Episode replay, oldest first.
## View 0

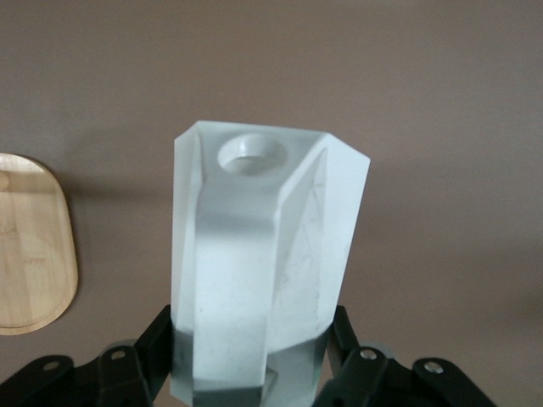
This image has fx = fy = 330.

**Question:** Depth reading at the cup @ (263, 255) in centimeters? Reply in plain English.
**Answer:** Roughly 9.0 cm.

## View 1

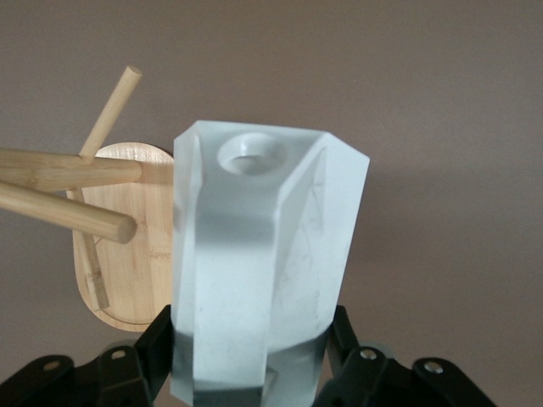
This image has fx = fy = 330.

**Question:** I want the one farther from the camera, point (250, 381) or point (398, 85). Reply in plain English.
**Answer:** The more distant is point (398, 85).

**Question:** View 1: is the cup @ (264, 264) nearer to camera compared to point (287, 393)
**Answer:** Yes.

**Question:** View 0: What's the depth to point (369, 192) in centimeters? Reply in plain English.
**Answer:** Close to 48.5 cm.

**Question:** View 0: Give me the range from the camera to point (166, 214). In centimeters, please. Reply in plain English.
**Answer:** It's roughly 42.7 cm from the lens.

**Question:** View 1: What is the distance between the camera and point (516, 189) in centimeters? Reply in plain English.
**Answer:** Somewhere near 42.9 cm.

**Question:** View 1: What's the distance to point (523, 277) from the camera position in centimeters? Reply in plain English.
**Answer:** Its depth is about 44.5 cm.

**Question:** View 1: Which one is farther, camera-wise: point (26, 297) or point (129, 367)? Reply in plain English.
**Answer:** Probably point (26, 297).

